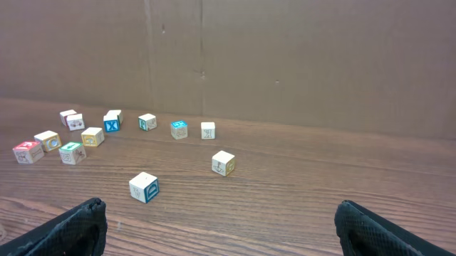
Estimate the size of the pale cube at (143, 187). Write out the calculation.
Real size ≈ 4.7 cm
Endpoints: (132, 196), (156, 178)
Size in the image = √((156 - 132)² + (196 - 178)²) = 30 px
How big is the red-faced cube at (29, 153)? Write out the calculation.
Real size ≈ 4.3 cm
Endpoints: (23, 141), (34, 162)
Size in the image = √((34 - 23)² + (162 - 141)²) = 24 px
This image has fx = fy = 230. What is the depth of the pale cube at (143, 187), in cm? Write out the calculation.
Distance from the camera = focal length × real size / size in the image = 230 × 4.7 / 30 = 36.0 cm
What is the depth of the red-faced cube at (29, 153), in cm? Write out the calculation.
Distance from the camera = focal length × real size / size in the image = 230 × 4.3 / 24 = 41.2 cm
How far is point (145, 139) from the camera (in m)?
0.520
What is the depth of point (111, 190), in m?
0.367
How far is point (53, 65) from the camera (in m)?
0.687
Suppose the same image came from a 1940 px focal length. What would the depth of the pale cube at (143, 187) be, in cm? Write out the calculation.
Distance from the camera = focal length × real size / size in the image = 1940 × 4.7 / 30 = 303.9 cm
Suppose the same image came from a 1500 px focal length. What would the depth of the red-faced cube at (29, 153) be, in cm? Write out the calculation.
Distance from the camera = focal length × real size / size in the image = 1500 × 4.3 / 24 = 268.8 cm
